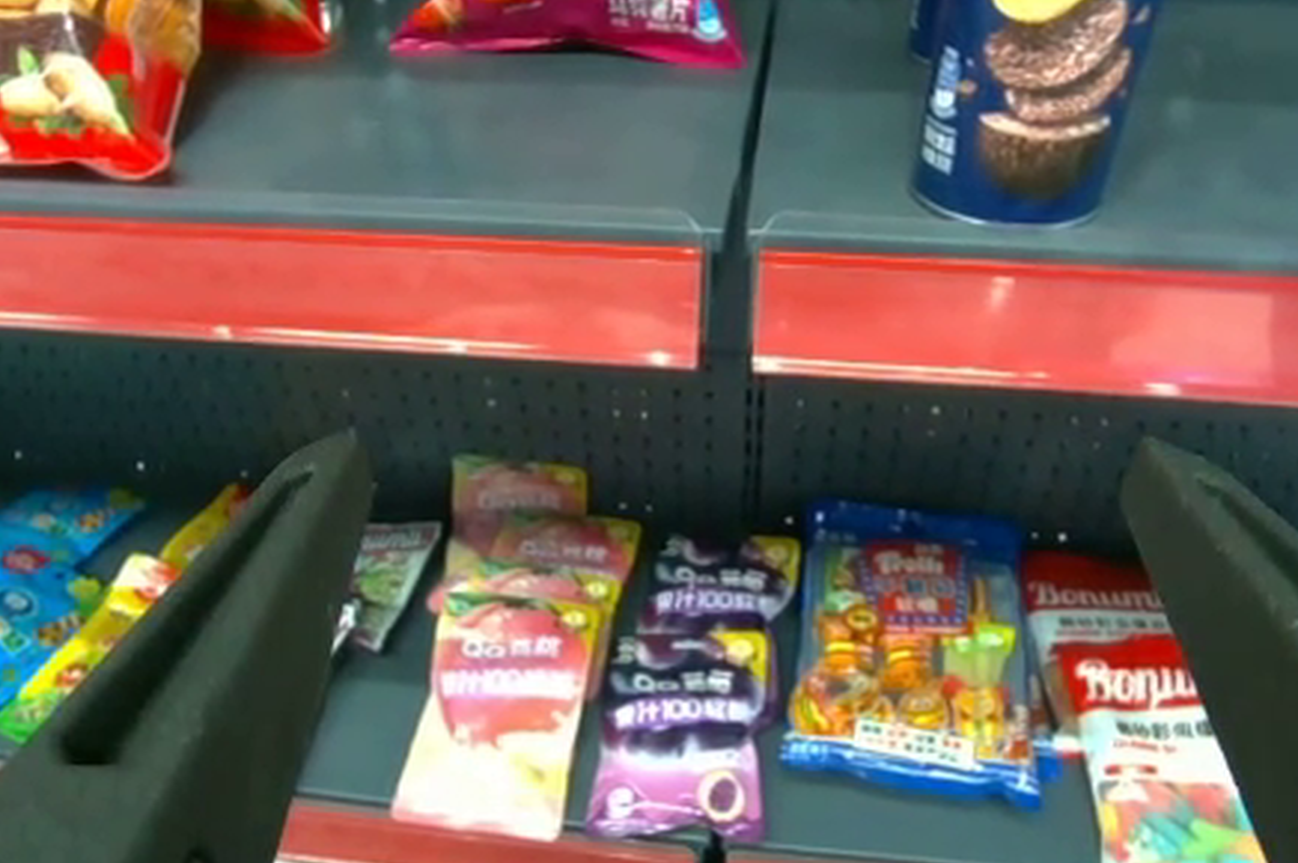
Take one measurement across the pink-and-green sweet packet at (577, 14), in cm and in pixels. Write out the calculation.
Actual size ≈ 15.1 cm
Edges: (412, 14), (730, 14)
Apparent size = 730 - 412 = 318 px
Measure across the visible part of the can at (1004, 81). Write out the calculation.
Actual size ≈ 6.2 cm
Edges: (933, 70), (1130, 102)
Apparent size = sqrt((1130 - 933)^2 + (102 - 70)^2) = 200 px
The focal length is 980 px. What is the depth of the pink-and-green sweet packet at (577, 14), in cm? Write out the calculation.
Distance = focal length * actual size / apparent size = 980 * 15.1 / 318 = 46.5 cm
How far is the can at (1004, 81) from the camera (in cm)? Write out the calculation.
Distance = focal length * actual size / apparent size = 980 * 6.2 / 200 = 30.4 cm
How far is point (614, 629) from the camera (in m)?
0.704
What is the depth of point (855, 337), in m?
0.322
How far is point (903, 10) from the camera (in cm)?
50.5
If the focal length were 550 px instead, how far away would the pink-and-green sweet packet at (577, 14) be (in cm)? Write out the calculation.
Distance = focal length * actual size / apparent size = 550 * 15.1 / 318 = 26.1 cm
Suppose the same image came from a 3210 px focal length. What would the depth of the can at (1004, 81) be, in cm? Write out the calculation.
Distance = focal length * actual size / apparent size = 3210 * 6.2 / 200 = 99.5 cm
